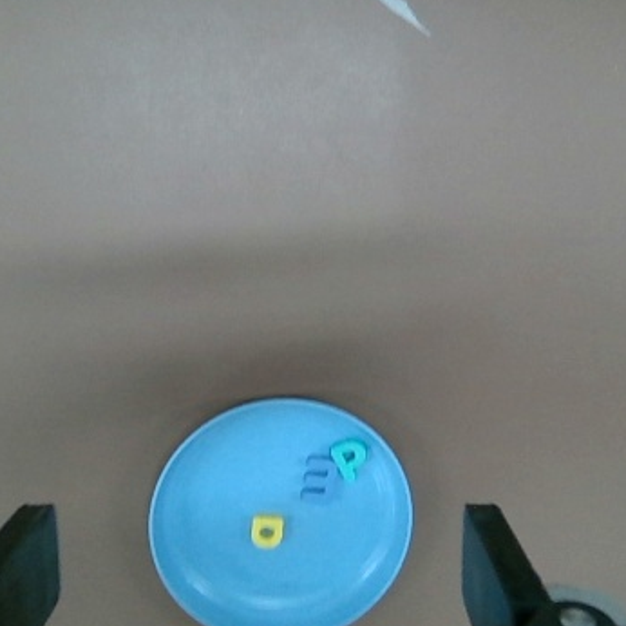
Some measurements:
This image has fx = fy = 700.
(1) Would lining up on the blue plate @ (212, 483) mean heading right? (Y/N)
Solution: N.
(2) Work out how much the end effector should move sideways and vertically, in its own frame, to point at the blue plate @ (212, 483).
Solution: 6.2 centimeters to the left and 14.5 centimeters down.
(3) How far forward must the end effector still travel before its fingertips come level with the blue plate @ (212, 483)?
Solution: Approximately 36.0 centimeters.
